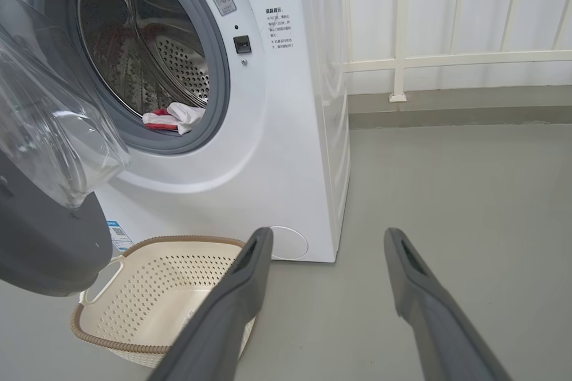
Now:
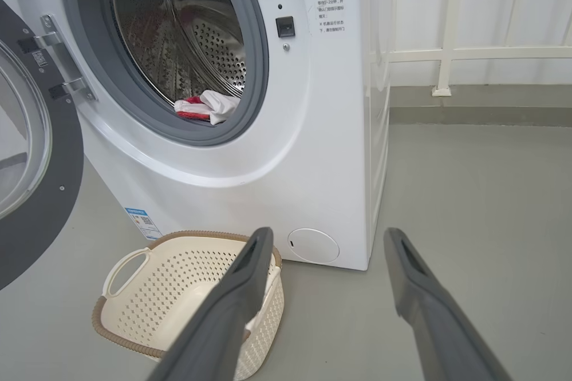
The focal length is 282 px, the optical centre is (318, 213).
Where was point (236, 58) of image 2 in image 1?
[200, 71]
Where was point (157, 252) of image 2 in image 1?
[131, 259]
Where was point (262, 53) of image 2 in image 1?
[223, 68]
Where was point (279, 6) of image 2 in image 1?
[236, 27]
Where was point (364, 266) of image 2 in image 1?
[332, 258]
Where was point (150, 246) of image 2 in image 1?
[124, 254]
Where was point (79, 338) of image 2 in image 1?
[55, 352]
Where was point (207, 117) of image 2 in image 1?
[175, 128]
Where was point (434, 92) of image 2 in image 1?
[391, 98]
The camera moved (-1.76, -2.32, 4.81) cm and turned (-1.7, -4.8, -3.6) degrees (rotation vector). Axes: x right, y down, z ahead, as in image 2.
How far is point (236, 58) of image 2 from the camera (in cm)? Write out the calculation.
In image 1: (200, 71)
Lens distortion: small
Corrected for the turn = (200, 71) rotated by (1.7, 4.8, 3.6) degrees = (234, 58)
Parallax in x = 234 - 236 = -2 px, too small to triangulate
Estimated depth ~ 75.0 cm
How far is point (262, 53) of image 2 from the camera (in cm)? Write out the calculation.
In image 1: (223, 68)
Lens distortion: small
Corrected for the turn = (223, 68) rotated by (1.7, 4.8, 3.6) degrees = (257, 56)
Parallax in x = 257 - 262 = -5 px, too small to triangulate
Estimated depth ~ 38.0 cm
